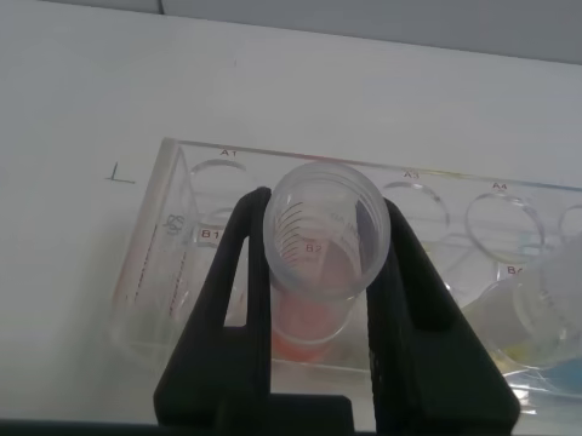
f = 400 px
1. Pixel x=325, y=45 or pixel x=74, y=105: which one is farther away from the camera?
(a) pixel x=74, y=105 (b) pixel x=325, y=45
(b)
2. Give an estimate of the distance between pixel x=49, y=191 and pixel x=74, y=105.
(a) 11.6 cm (b) 33.4 cm (c) 6.9 cm (d) 19.7 cm
(c)
3. How far away does pixel x=223, y=409 sit from the point where this was shot?
(a) 3.6 cm (b) 1.9 cm (c) 6.7 cm (d) 1.0 cm
(c)
4. depth check: pixel x=217, y=371 beyond pixel x=129, y=230?
(a) Yes (b) No
(b)
5. What's the distance to pixel x=49, y=191 from the camera position?
(a) 10.7 cm (b) 22.5 cm
(b)
6. How far does the camera sit from pixel x=103, y=247?
(a) 32.1 cm (b) 13.8 cm (c) 21.0 cm
(c)
7. Calculate the distance from pixel x=223, y=409 to pixel x=129, y=230.
(a) 17.1 cm (b) 33.9 cm (c) 8.6 cm
(a)
